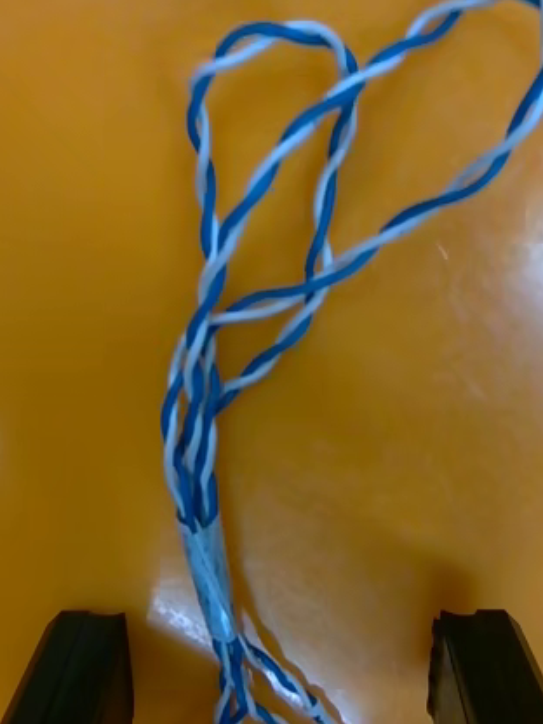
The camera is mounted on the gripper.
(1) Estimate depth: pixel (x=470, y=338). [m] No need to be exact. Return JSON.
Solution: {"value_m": 0.09}
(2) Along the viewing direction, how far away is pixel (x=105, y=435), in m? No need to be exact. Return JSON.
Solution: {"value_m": 0.09}
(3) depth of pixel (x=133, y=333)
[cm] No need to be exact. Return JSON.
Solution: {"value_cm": 9}
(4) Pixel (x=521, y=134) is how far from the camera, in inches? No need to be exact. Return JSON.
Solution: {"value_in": 3}
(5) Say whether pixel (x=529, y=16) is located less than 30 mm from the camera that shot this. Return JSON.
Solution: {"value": false}
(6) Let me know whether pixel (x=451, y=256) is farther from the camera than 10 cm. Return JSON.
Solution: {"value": false}
